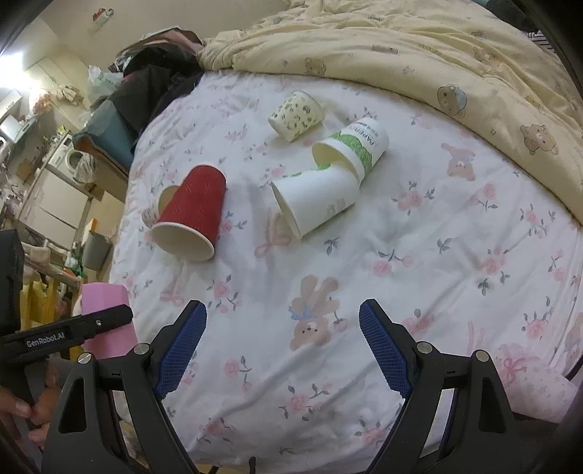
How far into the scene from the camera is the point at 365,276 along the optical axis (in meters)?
0.216

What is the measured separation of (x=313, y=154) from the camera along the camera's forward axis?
262mm

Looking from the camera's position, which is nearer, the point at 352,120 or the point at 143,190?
the point at 352,120

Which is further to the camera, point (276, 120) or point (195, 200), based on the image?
point (276, 120)

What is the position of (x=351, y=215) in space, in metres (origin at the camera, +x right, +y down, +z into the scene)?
(0.079, -0.032, 0.249)

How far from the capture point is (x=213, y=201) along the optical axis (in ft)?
0.936

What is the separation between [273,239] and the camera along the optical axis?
27.3 centimetres

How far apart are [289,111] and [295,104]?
0.049 ft

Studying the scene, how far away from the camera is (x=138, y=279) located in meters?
0.323

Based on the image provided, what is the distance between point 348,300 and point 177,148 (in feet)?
1.598

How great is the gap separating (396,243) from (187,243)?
0.244m

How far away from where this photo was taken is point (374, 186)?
251 millimetres

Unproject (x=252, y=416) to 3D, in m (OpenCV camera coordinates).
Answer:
(-0.031, 0.178, 0.177)

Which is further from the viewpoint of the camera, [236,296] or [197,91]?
[197,91]

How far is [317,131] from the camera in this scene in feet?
1.094

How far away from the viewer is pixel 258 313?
240 mm

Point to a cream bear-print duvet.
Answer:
(419,47)

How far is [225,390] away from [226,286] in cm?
12.8
